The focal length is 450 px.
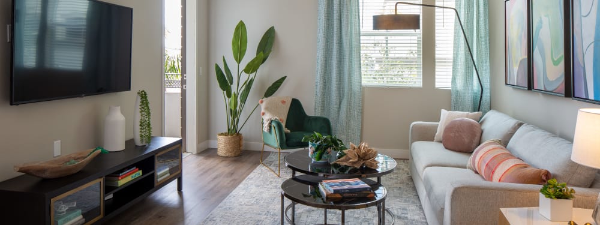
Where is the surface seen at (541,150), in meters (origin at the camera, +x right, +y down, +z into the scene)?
(1.45, 0.23, 2.71)

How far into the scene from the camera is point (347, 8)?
5.39 m

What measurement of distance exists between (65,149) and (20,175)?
0.47 meters

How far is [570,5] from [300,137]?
2733mm

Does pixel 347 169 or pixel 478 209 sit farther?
pixel 347 169

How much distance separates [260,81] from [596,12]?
13.0 ft

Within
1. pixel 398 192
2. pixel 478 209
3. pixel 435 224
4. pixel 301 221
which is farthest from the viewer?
pixel 398 192

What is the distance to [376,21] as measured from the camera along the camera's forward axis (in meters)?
4.62

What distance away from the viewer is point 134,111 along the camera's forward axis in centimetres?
370

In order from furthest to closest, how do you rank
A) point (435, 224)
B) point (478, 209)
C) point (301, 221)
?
1. point (301, 221)
2. point (435, 224)
3. point (478, 209)

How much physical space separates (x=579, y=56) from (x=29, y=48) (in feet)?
10.9

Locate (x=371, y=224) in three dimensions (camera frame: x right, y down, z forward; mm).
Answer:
(513, 802, 3234)

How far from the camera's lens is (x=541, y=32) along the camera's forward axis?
332cm

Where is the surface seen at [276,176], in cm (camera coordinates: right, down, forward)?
(-24, 65, 462)

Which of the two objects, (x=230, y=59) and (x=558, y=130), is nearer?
(x=558, y=130)

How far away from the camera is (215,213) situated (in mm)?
3432

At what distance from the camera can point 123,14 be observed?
12.2ft

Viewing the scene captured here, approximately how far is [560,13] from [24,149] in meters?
3.59

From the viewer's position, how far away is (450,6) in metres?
5.32

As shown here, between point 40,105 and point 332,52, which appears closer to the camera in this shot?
point 40,105

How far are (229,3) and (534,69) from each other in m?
3.73

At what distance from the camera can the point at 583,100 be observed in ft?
8.79

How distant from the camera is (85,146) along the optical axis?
3477mm
